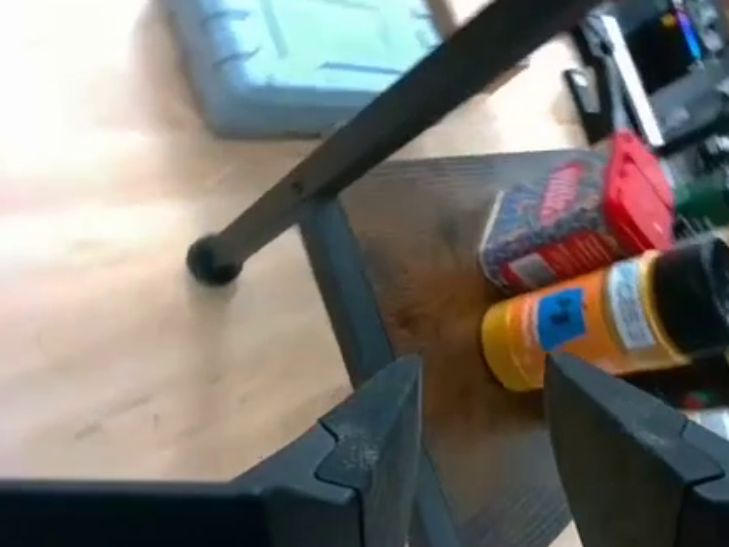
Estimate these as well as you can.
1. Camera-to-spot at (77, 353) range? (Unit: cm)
26.5
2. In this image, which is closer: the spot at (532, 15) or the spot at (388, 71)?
spot at (532, 15)
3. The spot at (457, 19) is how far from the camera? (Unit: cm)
44.4
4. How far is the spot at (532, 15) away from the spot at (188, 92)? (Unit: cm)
25.4
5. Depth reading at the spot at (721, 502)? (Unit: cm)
4.8
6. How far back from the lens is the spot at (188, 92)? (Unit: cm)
33.9
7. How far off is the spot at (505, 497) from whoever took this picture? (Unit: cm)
23.0
